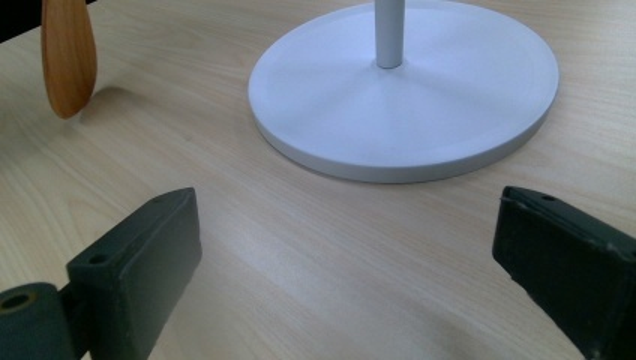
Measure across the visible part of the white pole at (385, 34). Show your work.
Real span ≈ 1.7 cm
Edge pixels: (375, 34), (402, 34)
Apparent span = 402 - 375 = 27 px
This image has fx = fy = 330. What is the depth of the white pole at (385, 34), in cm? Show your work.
Distance from the camera = focal length * real span / apparent span = 330 * 1.7 / 27 = 20.8 cm
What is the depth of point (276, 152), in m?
0.205
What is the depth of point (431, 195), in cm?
16.7
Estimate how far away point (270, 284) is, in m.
0.149
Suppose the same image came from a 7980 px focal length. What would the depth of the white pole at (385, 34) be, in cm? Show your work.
Distance from the camera = focal length * real span / apparent span = 7980 * 1.7 / 27 = 502.4 cm
